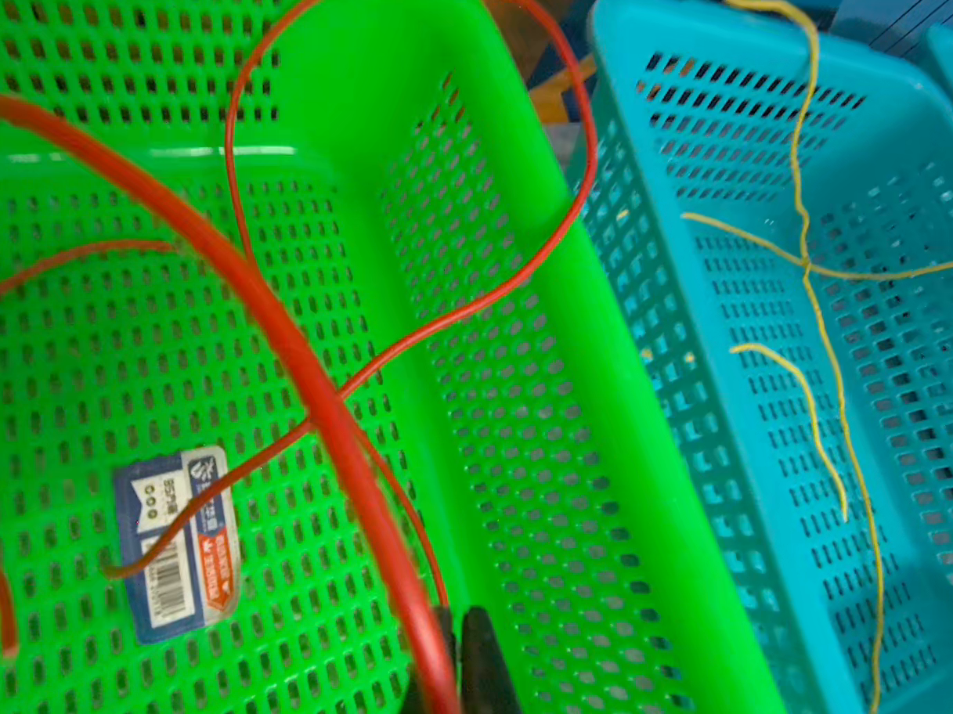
- how much to move the arm left or right and up or down so it lines up with the green basket at pixel (x=540, y=203)
I need it in cm. Count left and down as positive.
= (-2.5, -4.8)
- Say whether the arm needs to shift left or right to align with the barcode sticker at pixel (x=173, y=588).
= left
- How far does the arm still need to advance before the fingertips are even with the barcode sticker at pixel (x=173, y=588)? I need it in cm.
= 5.7
- Along the approach axis, how far is the green basket at pixel (x=540, y=203) ahead of the jaws? I need it in cm.
= 11.0
